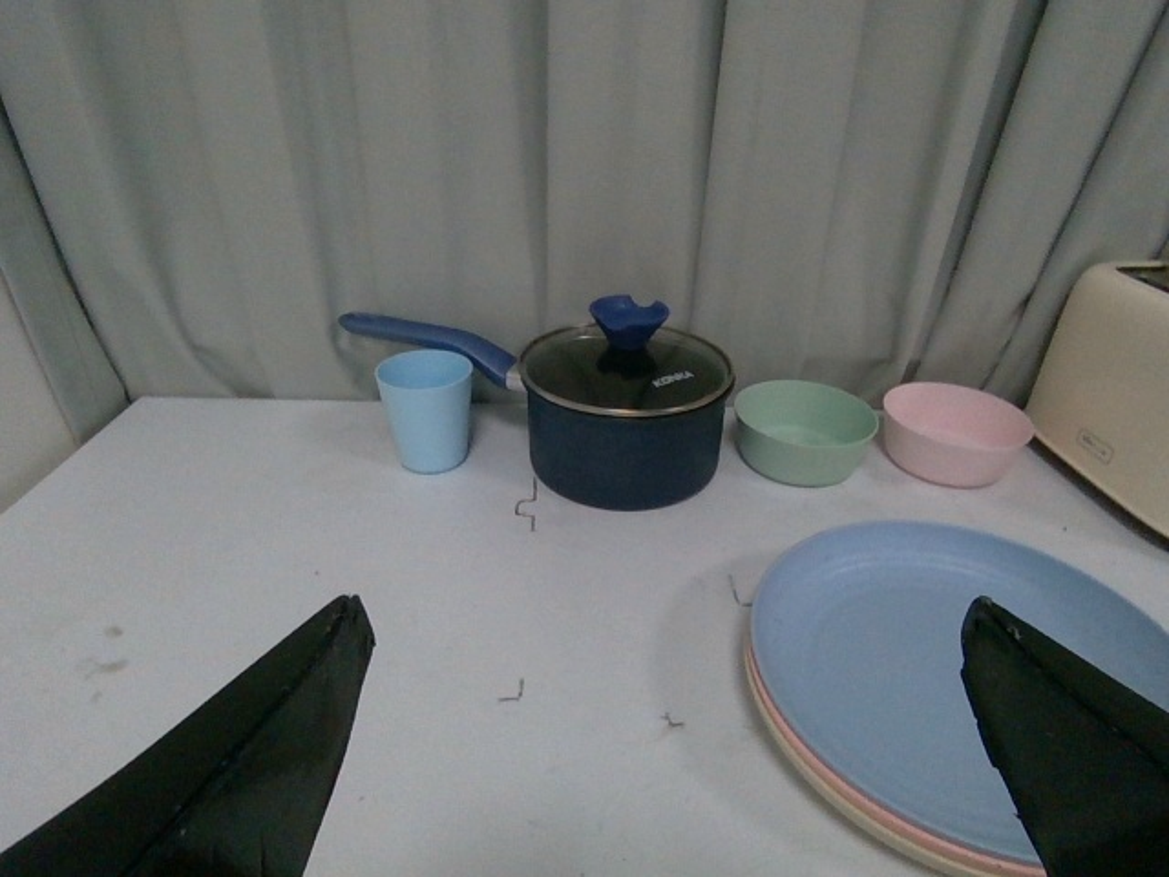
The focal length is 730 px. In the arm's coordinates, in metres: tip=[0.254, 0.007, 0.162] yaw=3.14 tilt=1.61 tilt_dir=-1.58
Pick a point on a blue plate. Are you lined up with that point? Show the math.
Blue plate: at (859, 612)
Where the gripper would land, going straight down: below the image
Gap right in the image: about 0.173 m
Gap up in the image: about 0.269 m
Image right, in the arm's axes = (cos(yaw), sin(yaw)) = (cos(3.14), sin(3.14)) = (-1.000, 0.002)
Image up, in the arm's axes = (-sin(yaw), cos(yaw)) = (-0.002, -1.000)
Move = gap right * image right + gap up * image up = 0.173 * (-1.000, 0.002) + 0.269 * (-0.002, -1.000) = (-0.174, -0.269) m
Target = tip + move = (0.254, 0.007) + (-0.174, -0.269) = (0.080, -0.262) m
Length of the move = sqrt((-0.174)^2 + (-0.269)^2) = 0.320 m
Lined up (within 0.02 m)? 0.320 >= 0.02, so no
